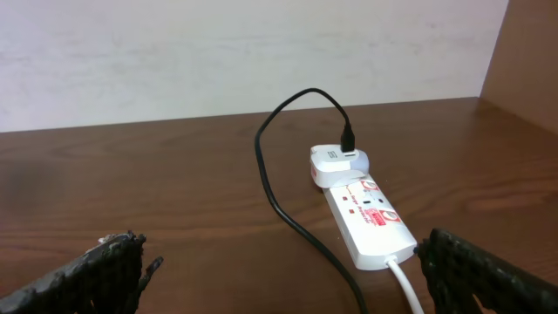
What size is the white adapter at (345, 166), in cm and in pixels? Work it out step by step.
Real size ≈ 7.1 cm
Endpoints: (311, 166), (368, 166)
Size in pixels = 368 - 311 = 57 px
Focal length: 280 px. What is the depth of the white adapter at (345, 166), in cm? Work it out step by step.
Depth = focal length · real size / size in pixels = 280 · 7.1 / 57 = 34.9 cm
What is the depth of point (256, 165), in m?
0.448
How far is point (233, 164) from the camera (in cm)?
45.3
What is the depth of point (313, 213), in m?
0.351
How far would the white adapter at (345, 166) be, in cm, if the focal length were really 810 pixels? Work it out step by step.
Depth = focal length · real size / size in pixels = 810 · 7.1 / 57 = 100.9 cm
